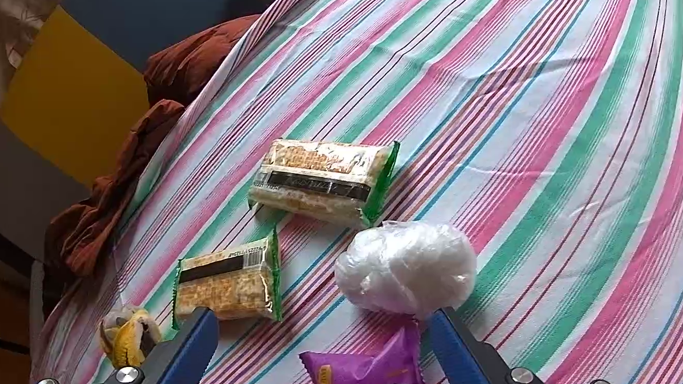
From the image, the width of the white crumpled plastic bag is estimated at 4.2 cm.
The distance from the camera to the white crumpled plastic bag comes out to 13.1 cm.
